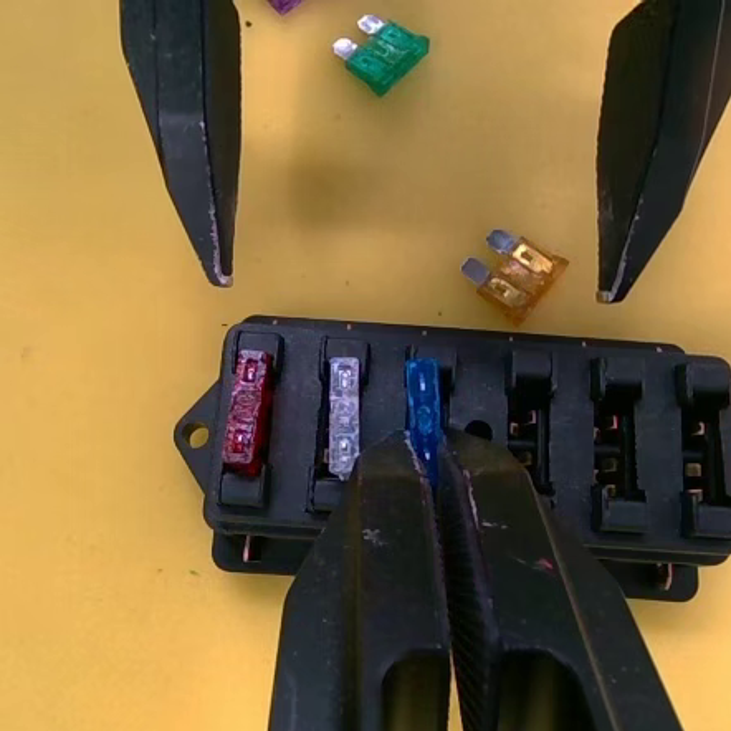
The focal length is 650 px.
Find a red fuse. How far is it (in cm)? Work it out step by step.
Pixel: (255, 384)
Edges: (241, 473), (257, 351)
Apparent size = √((257 − 241)² + (473 − 351)²) = 123 px
True size ≈ 2.0 cm
Depth = focal length × true size / apparent size = 650 × 2.0 / 123 = 10.6 cm
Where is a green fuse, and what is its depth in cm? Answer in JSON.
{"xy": [391, 53], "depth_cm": 15.1}
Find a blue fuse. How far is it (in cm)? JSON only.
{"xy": [420, 371], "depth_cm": 10.4}
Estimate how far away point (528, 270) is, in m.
0.140
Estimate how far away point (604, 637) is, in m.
0.060
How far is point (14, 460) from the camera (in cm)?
12.7
